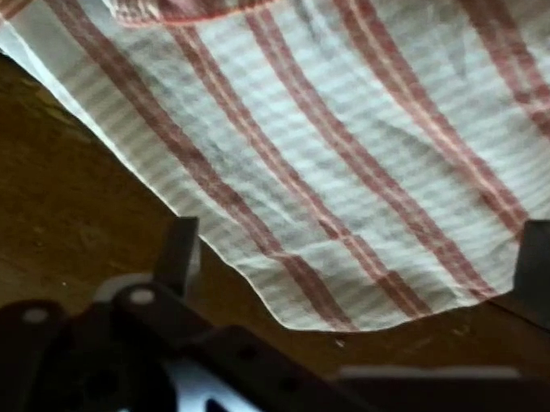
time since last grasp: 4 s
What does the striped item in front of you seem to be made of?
It seems to be made of thin woven fabric.
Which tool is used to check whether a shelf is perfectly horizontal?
A spirit level
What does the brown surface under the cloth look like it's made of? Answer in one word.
Wood
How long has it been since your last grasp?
It has been 4 seconds since my last grasp.
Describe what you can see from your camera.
A pale cloth with reddish stripes lies on a dark brown surface, with part of it folded over near the top. Dark gripper parts show at the lower left and the right edge of the view.
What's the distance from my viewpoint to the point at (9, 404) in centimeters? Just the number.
8.6
